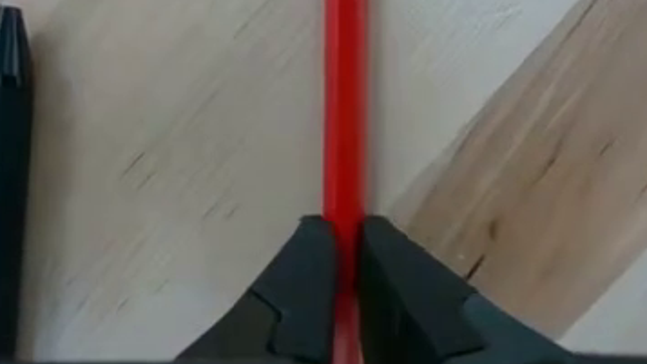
> Compute the depth of the spot at pixel x=419, y=163 in camera coordinates.
A. 5.4 centimetres
B. 22.0 centimetres
C. 2.7 centimetres
D. 10.9 centimetres
D. 10.9 centimetres
> Compared with the spot at pixel x=435, y=305, is the spot at pixel x=280, y=2 farther from the camera?
A. Yes
B. No
A. Yes
> For the spot at pixel x=96, y=49 and the spot at pixel x=280, y=308, how much farther from the camera is the first?
A. 2.9 centimetres
B. 1.3 centimetres
A. 2.9 centimetres
